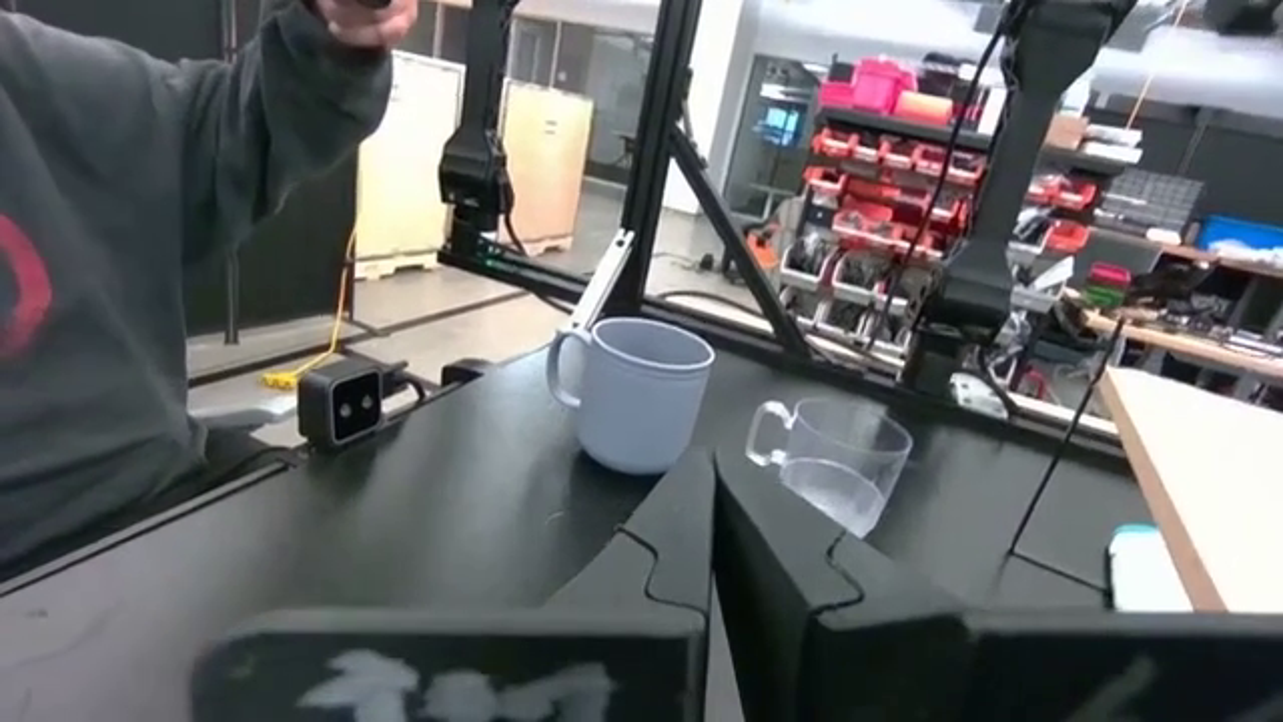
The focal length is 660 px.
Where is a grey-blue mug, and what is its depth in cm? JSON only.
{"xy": [630, 392], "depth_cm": 42.4}
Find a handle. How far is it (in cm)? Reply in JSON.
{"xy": [576, 333], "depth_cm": 46.4}
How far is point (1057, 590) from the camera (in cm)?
42.7
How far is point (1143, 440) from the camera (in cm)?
28.8
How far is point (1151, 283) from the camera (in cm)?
220.0
